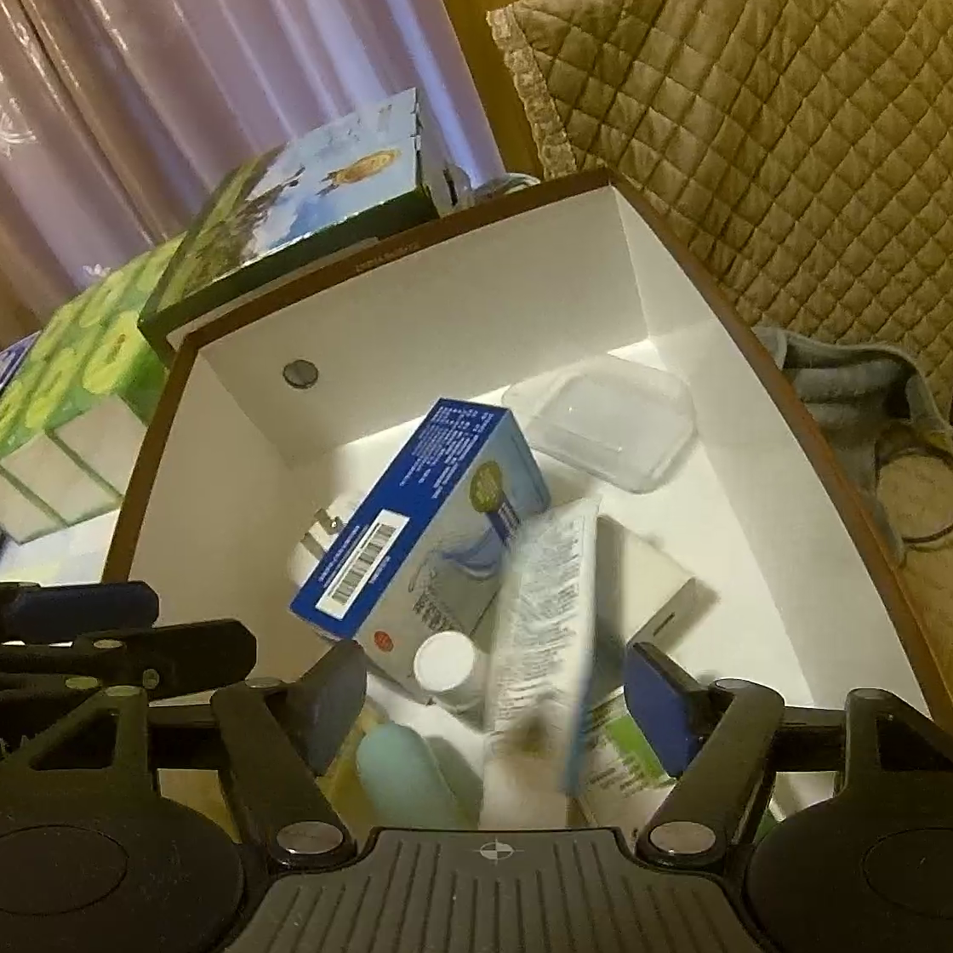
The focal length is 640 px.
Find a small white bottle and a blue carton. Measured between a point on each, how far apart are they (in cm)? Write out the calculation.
Small white bottle: at (447, 667), depth ≈ 23.0 cm
Blue carton: at (413, 567), depth ≈ 24.6 cm
Difference in the image plane ≈ 3.8 cm
Depth difference = 24.6 - 23.0 = 1.6 cm
Distance = sqrt(difference in the image plane^2 + depth difference^2) = sqrt(3.8^2 + 1.6^2) = 4.1 cm
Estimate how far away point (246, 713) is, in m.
0.083
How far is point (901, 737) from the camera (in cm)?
7.1
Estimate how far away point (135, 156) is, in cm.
112.2
